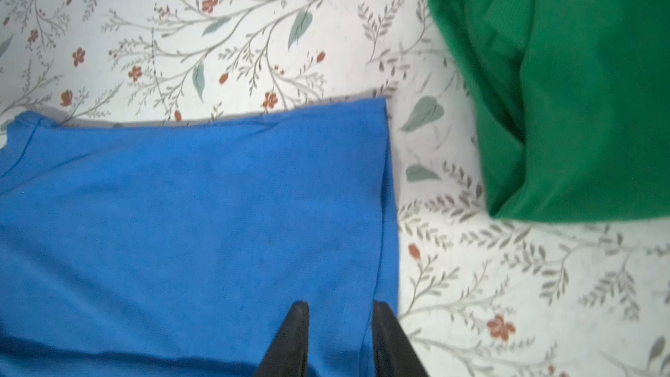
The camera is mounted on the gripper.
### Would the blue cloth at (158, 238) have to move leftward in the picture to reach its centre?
no

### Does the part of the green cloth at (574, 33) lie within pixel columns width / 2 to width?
yes

